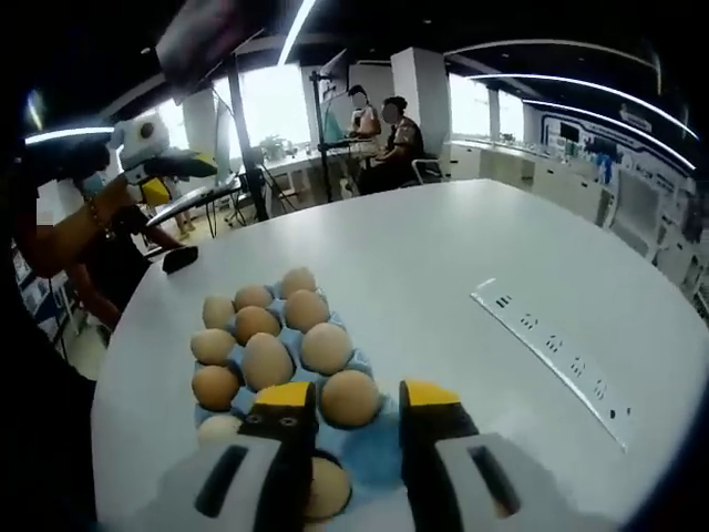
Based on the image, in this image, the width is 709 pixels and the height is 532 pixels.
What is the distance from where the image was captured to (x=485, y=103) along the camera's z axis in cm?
387.7

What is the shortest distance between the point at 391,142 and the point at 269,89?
2.928 meters

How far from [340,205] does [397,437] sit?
53.0 cm

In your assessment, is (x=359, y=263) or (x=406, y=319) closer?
(x=406, y=319)

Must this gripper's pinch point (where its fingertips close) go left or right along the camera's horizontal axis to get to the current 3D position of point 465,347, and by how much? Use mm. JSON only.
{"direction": "right", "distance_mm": 91}

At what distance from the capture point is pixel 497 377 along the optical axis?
0.162 metres

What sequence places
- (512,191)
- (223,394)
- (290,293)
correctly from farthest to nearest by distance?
(512,191)
(290,293)
(223,394)

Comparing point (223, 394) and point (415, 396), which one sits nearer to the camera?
point (415, 396)

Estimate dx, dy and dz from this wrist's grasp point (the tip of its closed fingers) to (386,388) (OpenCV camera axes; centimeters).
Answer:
(1.2, 3.9, 4.6)

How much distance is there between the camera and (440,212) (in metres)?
0.475

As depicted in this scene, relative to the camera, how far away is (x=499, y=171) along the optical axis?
244.7 cm

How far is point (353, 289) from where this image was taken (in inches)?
11.21

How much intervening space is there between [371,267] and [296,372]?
19.8cm

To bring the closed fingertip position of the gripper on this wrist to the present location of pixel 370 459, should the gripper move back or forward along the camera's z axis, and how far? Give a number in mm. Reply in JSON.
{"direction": "back", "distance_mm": 19}

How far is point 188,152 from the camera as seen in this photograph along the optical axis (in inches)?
8.39

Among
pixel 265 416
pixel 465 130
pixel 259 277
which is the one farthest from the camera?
pixel 465 130

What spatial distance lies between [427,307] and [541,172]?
2418 millimetres

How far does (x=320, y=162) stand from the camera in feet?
5.911

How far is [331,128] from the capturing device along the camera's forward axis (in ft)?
4.711

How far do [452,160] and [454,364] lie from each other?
10.793 feet

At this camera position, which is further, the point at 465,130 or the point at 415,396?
the point at 465,130

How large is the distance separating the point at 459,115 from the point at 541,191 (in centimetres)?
334.0

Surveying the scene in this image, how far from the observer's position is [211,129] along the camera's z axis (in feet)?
9.409

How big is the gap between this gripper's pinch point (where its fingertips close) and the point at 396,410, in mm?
35

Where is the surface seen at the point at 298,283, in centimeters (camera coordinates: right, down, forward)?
(-6.0, 1.0, 23.2)

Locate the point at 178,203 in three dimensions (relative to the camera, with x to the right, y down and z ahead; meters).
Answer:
(-0.489, -0.190, 0.477)

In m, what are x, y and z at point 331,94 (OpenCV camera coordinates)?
(-0.187, -1.282, 1.307)
